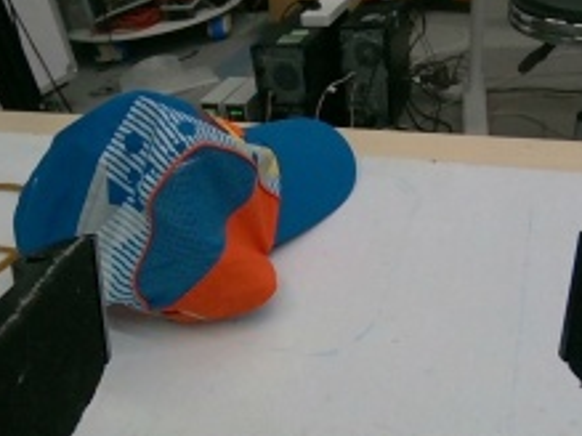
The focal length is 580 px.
Operator: Estimate how far from the lens pixel <17, 67> is. No need to be exact.
Robot: About 1.45 m from the camera.
Operator: Let me check the distance from pixel <267, 144> to the cap near <176, 206>. No need to be exact.
Robot: About 0.17 m.
Operator: Farther one, pixel <519, 38> or the cap near <176, 206>?
Robot: It would be pixel <519, 38>.
Operator: how far away is pixel <471, 365> from the camera in this shot
No need to be exact.
Robot: 0.28 m, roughly.
Operator: Report the point-to-point distance between pixel <176, 19> and pixel <346, 293>. No need to be exact.
Robot: Around 2.84 m, point to point.
Operator: Camera-to-pixel <346, 293> range? No need to be exact.
Robot: I'd say 0.33 m.
Operator: What depth would a depth sensor at the camera report for pixel <445, 83>? No need to be exact.
Robot: It's about 2.04 m away.
Operator: From this vantage point, how far off is pixel <176, 19>? No need to be exact.
Robot: Depth: 2.91 m.
